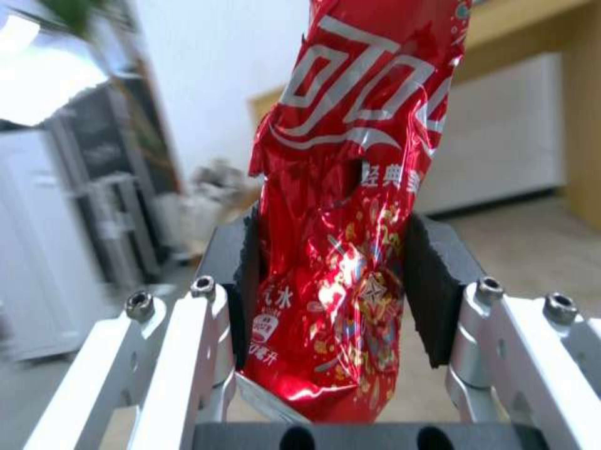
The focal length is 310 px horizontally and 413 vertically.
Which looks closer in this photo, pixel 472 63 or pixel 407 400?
pixel 407 400

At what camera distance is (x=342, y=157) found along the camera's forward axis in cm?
11.8

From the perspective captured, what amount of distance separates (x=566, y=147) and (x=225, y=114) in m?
1.763

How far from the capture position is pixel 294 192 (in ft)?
0.387

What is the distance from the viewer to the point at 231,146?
1.771m

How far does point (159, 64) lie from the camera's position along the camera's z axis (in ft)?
5.642

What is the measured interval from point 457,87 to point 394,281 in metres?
1.751

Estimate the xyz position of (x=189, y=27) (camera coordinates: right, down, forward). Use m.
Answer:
(-0.618, -0.814, 1.648)

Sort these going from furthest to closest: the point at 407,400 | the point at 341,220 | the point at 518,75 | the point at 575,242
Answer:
the point at 518,75 → the point at 575,242 → the point at 407,400 → the point at 341,220

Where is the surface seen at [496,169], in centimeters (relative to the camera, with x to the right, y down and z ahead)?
(105.5, -23.1, 163.7)

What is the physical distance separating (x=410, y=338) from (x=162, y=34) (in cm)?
170.7

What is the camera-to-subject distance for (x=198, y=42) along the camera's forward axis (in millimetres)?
1659

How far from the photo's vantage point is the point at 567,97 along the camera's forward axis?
1.402 metres

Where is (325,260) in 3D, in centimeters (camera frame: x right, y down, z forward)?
(0.9, 1.0, 11.5)

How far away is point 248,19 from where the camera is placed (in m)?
1.590

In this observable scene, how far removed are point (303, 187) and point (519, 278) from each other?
1.383m

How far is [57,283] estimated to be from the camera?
178.0 centimetres

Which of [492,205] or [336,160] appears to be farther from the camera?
[492,205]

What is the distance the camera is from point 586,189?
1.361 meters

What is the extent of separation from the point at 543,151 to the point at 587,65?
1.250 feet

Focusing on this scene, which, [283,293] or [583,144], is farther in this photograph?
[583,144]

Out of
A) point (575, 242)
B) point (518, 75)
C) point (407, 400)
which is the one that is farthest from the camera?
point (518, 75)

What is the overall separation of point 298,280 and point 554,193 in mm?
2023
